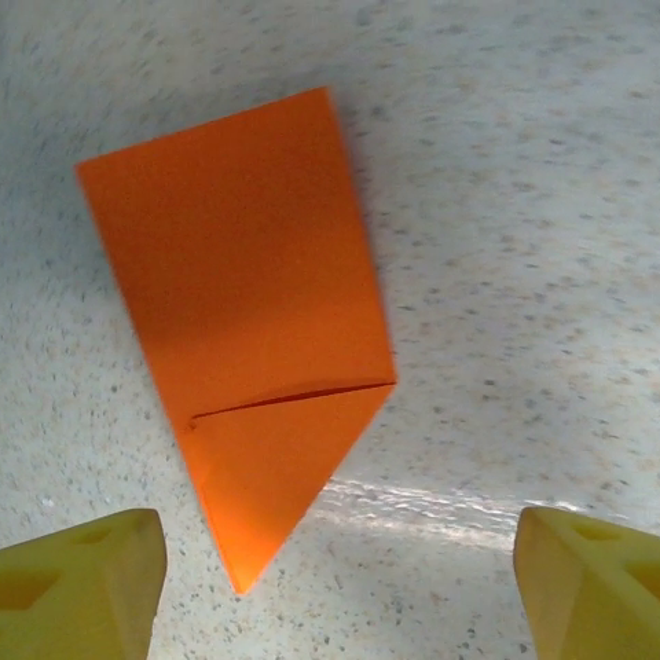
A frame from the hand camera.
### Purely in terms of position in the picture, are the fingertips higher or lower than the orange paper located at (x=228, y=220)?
lower

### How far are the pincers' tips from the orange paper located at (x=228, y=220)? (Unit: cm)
13.2 cm

